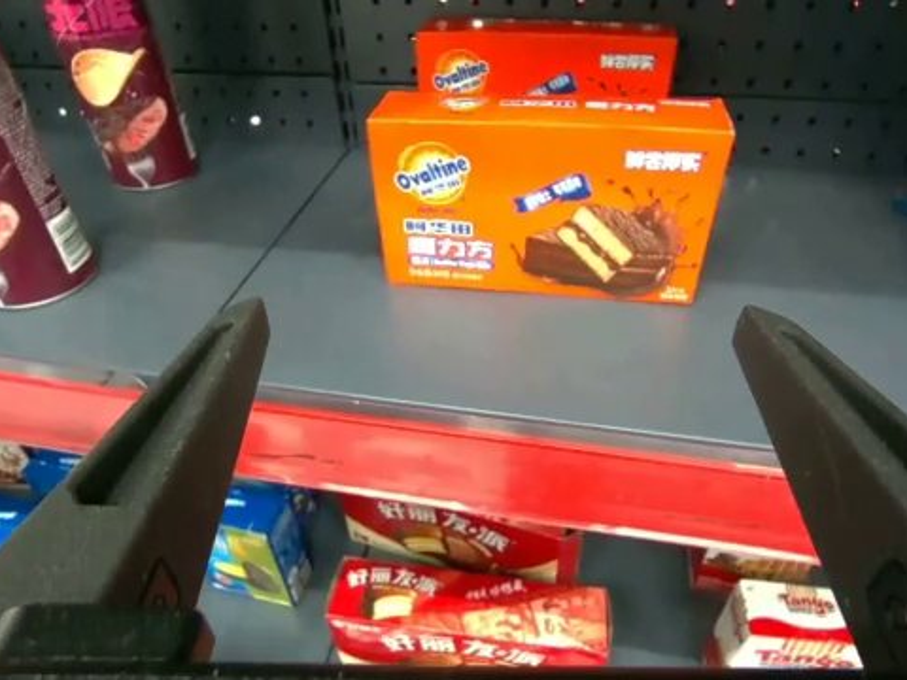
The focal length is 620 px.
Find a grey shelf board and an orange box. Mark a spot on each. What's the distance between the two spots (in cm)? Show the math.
Grey shelf board: pixel (598, 369), depth ~ 31.3 cm
Orange box: pixel (550, 191), depth ~ 32.5 cm
Gap in the image plane ~ 9.5 cm
Depth gap = 32.5 - 31.3 = 1.2 cm
Distance = sqrt(gap in the image plane**2 + depth gap**2) = sqrt(9.5**2 + 1.2**2) = 9.6 cm
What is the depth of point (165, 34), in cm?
50.1
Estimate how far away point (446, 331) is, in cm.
33.9
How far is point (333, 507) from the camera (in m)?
0.693
